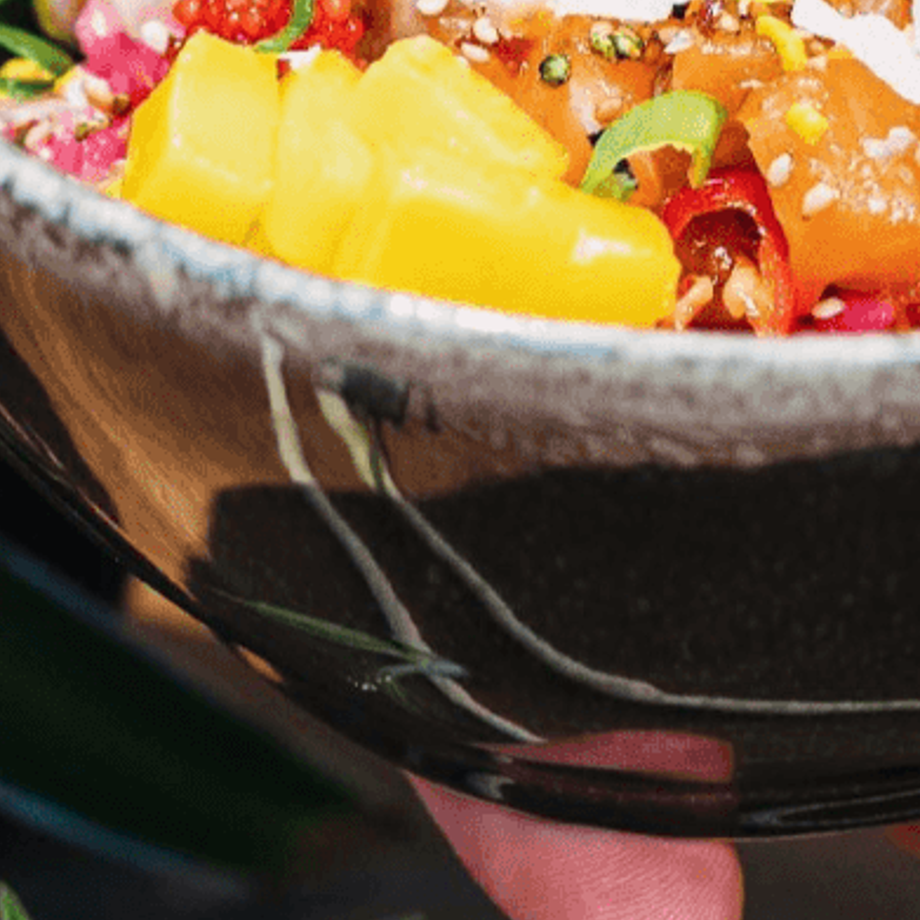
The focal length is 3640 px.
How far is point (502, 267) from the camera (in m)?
0.260
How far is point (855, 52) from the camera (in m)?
0.288
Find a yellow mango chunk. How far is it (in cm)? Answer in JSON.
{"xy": [507, 241], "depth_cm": 25.9}
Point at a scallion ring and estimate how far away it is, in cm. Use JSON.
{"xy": [650, 135], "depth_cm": 28.3}
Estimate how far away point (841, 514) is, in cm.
23.8
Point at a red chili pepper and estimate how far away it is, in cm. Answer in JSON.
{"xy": [735, 241], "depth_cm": 28.7}
